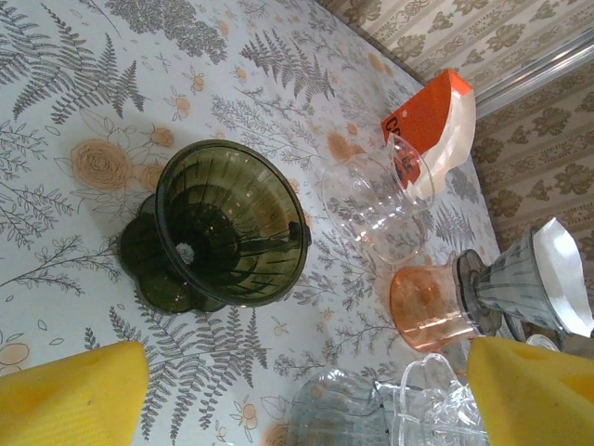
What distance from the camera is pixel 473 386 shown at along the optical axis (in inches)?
3.58

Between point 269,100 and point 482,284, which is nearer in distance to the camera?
point 482,284

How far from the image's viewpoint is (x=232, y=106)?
0.364 metres

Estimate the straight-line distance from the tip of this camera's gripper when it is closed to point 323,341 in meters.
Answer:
0.260

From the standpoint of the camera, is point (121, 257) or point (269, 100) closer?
point (121, 257)

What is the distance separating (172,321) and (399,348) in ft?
0.891

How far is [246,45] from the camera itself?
0.411m

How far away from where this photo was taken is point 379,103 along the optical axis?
0.596 metres

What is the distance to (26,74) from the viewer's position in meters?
0.242

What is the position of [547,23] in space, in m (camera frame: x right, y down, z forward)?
(0.482, -0.390, 0.698)

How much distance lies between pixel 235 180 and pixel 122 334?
12.4cm

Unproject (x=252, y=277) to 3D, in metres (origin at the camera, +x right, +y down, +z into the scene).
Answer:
(-0.031, 0.036, 0.241)

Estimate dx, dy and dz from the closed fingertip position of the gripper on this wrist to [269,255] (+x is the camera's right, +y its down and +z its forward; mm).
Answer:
(-23, -12, 162)

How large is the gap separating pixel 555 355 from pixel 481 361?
0.016 meters

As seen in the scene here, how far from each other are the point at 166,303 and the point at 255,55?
0.997 feet

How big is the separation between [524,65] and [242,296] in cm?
88.7

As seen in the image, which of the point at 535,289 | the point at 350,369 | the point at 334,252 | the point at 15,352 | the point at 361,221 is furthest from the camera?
the point at 361,221

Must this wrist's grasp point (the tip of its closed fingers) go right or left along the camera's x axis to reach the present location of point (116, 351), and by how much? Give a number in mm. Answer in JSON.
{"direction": "left", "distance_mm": 44}

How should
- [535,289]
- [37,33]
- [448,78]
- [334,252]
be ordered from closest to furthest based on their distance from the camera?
[37,33] < [535,289] < [334,252] < [448,78]

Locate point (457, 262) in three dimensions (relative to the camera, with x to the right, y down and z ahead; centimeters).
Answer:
(16.4, 4.0, 37.6)

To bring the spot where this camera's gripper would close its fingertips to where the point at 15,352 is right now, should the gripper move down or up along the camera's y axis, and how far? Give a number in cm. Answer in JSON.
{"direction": "down", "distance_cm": 3.5}

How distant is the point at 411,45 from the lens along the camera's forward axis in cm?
71.7

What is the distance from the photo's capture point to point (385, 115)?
0.596m

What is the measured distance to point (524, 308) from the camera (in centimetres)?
32.7

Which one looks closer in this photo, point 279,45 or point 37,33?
point 37,33

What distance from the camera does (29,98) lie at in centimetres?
23.8

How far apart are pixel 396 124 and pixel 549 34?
1.515ft
